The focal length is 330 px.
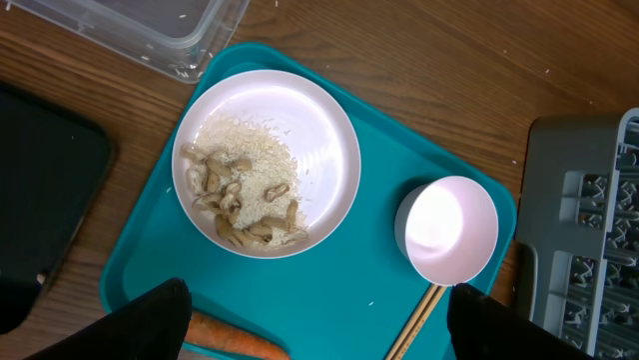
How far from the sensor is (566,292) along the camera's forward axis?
0.368 meters

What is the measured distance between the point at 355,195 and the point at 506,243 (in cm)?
21.2

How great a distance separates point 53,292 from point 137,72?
0.217 meters

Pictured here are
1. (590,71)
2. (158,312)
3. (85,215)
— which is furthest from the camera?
(590,71)

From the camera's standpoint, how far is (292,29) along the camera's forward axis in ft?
1.130

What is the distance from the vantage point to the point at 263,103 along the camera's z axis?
1.084ft

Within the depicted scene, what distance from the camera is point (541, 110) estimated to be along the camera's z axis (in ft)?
1.448

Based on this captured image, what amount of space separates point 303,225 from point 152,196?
150 mm

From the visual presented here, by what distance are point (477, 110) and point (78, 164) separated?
44.5 cm

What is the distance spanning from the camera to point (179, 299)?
89mm

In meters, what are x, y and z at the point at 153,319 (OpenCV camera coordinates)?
(-0.039, 0.032, 0.075)

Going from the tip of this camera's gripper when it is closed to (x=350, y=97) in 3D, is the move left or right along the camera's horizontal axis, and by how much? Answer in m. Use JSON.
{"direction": "right", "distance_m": 0.034}

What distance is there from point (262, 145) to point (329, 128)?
74 mm

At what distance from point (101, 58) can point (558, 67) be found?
1.825 feet

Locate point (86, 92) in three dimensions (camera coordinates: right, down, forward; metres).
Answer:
(-0.216, -0.082, 0.296)

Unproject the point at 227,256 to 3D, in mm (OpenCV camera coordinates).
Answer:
(-96, 77, 332)

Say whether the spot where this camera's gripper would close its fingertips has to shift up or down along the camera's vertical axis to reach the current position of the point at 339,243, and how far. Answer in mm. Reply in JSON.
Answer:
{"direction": "down", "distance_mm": 36}

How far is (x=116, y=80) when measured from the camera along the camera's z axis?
0.302 meters

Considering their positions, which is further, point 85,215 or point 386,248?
point 386,248

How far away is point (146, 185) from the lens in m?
0.298

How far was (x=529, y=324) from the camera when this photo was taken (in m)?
0.068

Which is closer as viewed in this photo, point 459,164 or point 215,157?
point 215,157

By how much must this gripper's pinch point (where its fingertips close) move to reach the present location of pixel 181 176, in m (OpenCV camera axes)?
(-0.131, -0.038, 0.210)

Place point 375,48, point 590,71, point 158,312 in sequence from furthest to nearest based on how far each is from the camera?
point 590,71 → point 375,48 → point 158,312

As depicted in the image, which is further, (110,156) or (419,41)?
(419,41)

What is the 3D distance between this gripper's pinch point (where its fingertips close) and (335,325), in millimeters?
303

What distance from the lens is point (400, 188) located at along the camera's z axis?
38.4 centimetres
